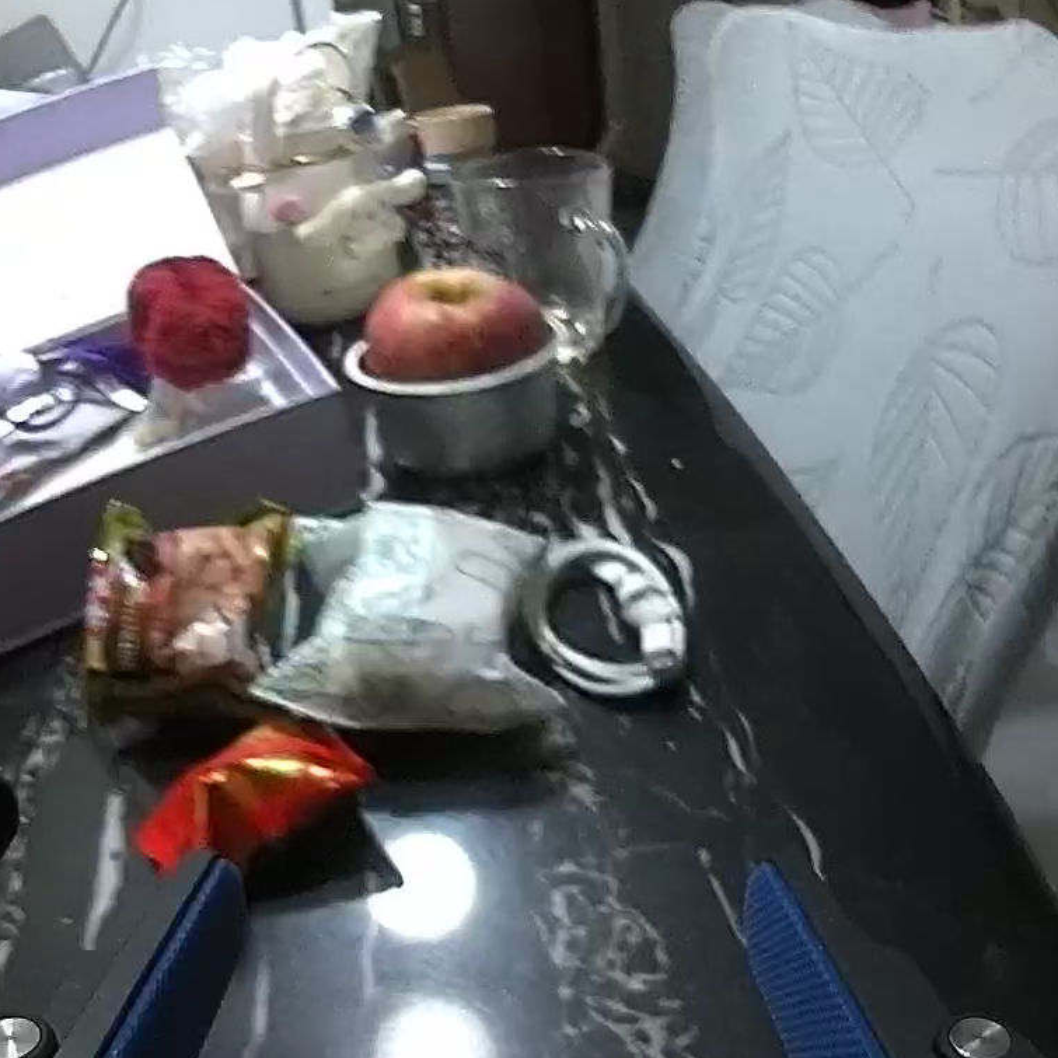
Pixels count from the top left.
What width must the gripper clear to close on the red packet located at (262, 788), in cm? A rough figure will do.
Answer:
Close to 3cm.
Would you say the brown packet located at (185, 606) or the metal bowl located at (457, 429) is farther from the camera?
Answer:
The metal bowl is further away.
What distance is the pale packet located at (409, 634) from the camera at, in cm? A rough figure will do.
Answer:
It's roughly 24cm from the lens.
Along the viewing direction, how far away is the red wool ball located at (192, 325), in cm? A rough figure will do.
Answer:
Estimated at 38cm.
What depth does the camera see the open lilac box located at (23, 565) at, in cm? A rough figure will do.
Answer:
It's 31cm away.
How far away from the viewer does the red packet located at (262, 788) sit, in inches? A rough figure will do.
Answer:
Somewhere near 9in.
